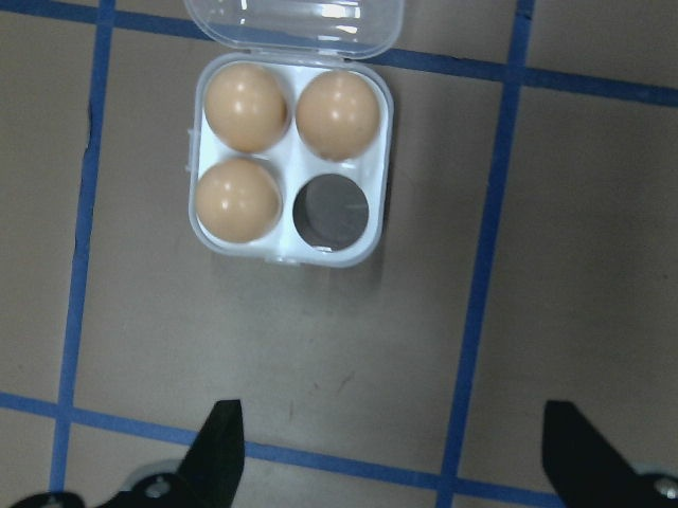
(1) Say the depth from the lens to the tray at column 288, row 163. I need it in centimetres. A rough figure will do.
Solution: It's 26cm away.
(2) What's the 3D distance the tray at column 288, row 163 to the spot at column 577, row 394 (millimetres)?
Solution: The distance is about 212mm.
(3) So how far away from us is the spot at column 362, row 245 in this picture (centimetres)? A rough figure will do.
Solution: It's 26cm away.
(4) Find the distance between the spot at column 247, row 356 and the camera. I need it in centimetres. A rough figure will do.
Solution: Estimated at 30cm.
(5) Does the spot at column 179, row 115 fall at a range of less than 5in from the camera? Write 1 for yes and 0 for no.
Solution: 0
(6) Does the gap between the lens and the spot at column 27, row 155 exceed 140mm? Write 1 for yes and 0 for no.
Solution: 1
